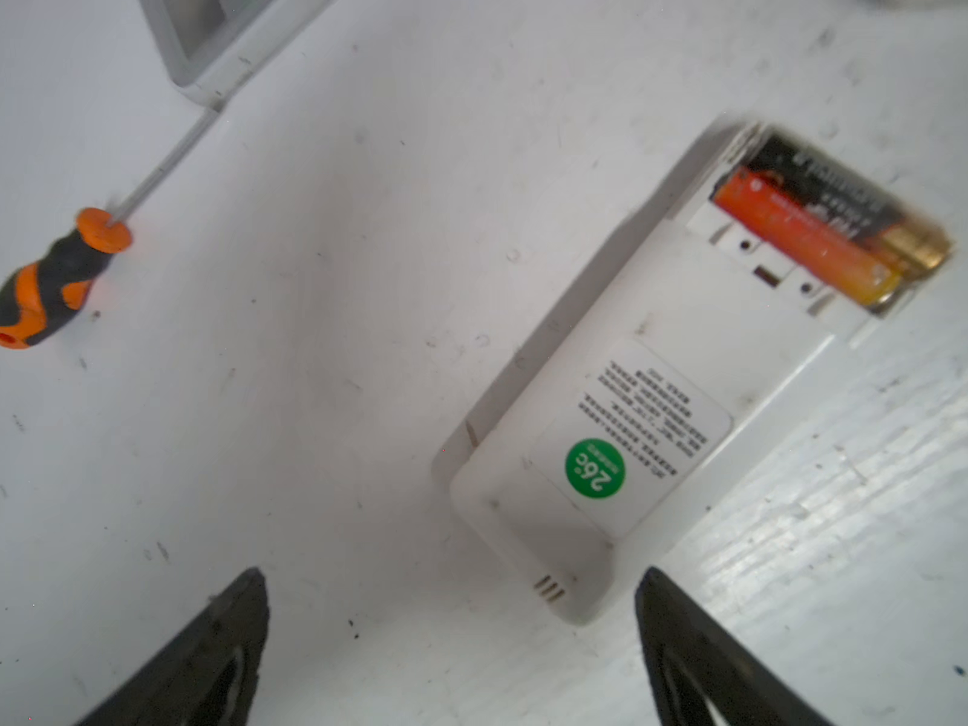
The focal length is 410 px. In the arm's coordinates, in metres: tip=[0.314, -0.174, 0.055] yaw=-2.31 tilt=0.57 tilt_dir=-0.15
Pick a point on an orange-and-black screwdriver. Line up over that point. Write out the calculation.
Orange-and-black screwdriver: at (40, 298)
Going straight down, the gripper lands at: (475, 538)
Offset right in the picture ≈ -0.196 m
Offset up in the picture ≈ 0.074 m
Picture right, in the arm's axes = (cos(yaw), sin(yaw)) = (cos(-2.31), sin(-2.31)) = (-0.674, -0.739)
Picture up, in the arm's axes = (-sin(yaw), cos(yaw)) = (0.739, -0.674)
Move = offset right * picture right + offset up * picture up = -0.196 * (-0.674, -0.739) + 0.074 * (0.739, -0.674) = (0.187, 0.095) m
Target = tip + move = (0.314, -0.174) + (0.187, 0.095) = (0.501, -0.079) m
Length of the move = sqrt(0.187^2 + 0.095^2) = 0.210 m
Lined up to begin with (within 0.02 m)? 0.210 >= 0.02, so no
